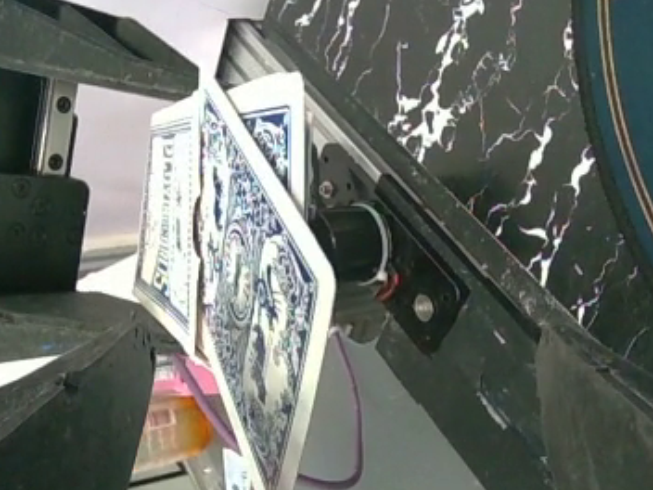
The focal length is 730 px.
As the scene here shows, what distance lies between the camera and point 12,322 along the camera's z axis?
0.207 meters

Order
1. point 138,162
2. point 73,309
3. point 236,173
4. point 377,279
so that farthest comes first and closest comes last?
point 138,162 > point 377,279 > point 73,309 > point 236,173

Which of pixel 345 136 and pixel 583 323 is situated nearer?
pixel 583 323

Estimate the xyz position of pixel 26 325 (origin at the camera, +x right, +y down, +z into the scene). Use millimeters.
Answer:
(-84, 23, 206)

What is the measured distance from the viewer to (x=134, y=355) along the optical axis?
0.138 m

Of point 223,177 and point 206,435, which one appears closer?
point 223,177

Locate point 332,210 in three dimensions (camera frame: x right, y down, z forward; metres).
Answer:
(0.005, -0.027, 0.562)

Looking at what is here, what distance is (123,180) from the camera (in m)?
0.830

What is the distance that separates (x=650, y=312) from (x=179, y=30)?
1.765ft

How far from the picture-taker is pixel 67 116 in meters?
0.242

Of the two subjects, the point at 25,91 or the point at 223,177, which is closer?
the point at 223,177

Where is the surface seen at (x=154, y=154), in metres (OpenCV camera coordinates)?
(-0.053, -0.028, 0.227)

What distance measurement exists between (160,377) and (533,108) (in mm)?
519

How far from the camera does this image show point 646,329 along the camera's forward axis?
1.302 feet

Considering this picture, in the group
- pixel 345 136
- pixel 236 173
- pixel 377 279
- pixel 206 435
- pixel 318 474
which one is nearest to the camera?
pixel 236 173

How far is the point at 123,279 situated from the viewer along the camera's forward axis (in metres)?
0.508

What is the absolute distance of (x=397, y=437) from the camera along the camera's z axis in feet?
1.960

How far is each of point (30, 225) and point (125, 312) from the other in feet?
0.142

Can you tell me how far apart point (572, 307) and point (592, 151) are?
96mm

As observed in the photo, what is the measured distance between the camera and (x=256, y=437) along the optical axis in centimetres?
14.4

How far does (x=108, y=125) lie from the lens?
778 millimetres

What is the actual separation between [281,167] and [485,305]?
394 millimetres

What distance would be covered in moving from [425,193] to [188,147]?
14.44 inches
